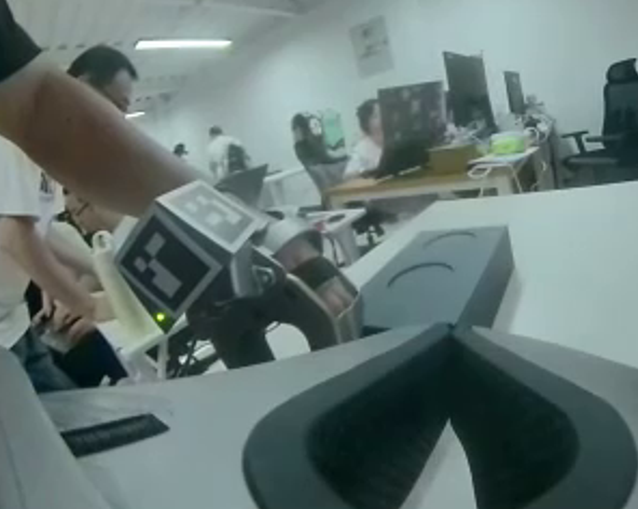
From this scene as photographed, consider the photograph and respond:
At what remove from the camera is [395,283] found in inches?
17.61

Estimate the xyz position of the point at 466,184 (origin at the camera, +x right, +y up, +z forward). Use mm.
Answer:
(610, 279, 1252)

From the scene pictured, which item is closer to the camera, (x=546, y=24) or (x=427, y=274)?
(x=427, y=274)

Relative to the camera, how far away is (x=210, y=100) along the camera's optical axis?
19.887ft

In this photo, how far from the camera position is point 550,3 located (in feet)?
6.314

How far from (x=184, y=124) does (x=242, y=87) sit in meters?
2.282

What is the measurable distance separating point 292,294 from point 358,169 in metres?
2.089

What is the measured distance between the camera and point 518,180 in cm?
122.5

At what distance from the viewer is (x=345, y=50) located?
3691 mm

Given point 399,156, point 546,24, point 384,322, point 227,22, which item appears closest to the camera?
point 384,322

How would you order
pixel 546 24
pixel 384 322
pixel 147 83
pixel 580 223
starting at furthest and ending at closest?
pixel 147 83, pixel 546 24, pixel 580 223, pixel 384 322

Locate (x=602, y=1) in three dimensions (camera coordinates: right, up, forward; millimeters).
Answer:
(2498, 2280, 1579)

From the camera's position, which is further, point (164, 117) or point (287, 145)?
point (164, 117)

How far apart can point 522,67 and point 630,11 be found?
49.95 inches

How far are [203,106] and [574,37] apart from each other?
647.3 centimetres

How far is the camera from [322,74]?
13.410 feet

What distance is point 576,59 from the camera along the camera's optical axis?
2019mm

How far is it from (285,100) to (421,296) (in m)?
4.965

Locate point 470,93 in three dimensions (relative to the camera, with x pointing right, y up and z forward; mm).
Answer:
(825, 898, 1539)

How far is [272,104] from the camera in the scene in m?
4.946

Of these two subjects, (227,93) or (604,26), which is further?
(227,93)

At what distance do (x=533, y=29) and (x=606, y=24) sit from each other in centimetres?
76.4

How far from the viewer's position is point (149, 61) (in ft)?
16.379
